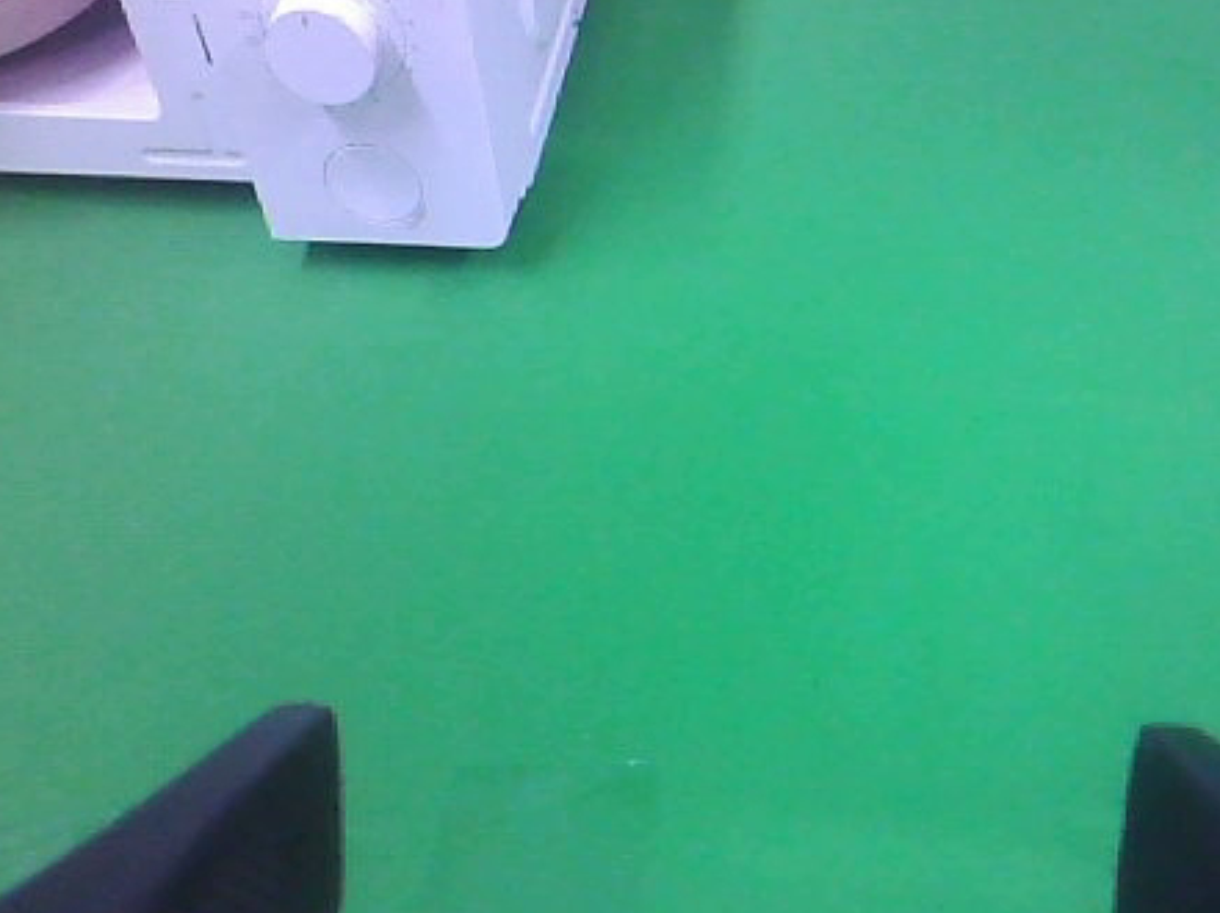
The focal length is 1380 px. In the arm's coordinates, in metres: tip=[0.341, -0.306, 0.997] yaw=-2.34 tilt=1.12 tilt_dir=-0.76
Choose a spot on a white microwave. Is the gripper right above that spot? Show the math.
White microwave: pixel (455, 4)
Where the gripper would land: below the image
Error right in the image ≈ -0.086 m
Error up in the image ≈ 0.351 m
Image right, in the arm's axes = (cos(yaw), sin(yaw)) = (cos(-2.34), sin(-2.34)) = (-0.696, -0.718)
Image up, in the arm's axes = (-sin(yaw), cos(yaw)) = (0.718, -0.696)
Move = error right · image right + error up · image up = -0.086 · (-0.696, -0.718) + 0.351 · (0.718, -0.696) = (0.312, -0.183) m
Goal = tip + move = (0.341, -0.306) + (0.312, -0.183) = (0.653, -0.489) m
Length of the move = √(0.312² + (-0.183)²) = 0.362 m
Lined up (within 0.02 m)? 0.362 ≥ 0.02, so no
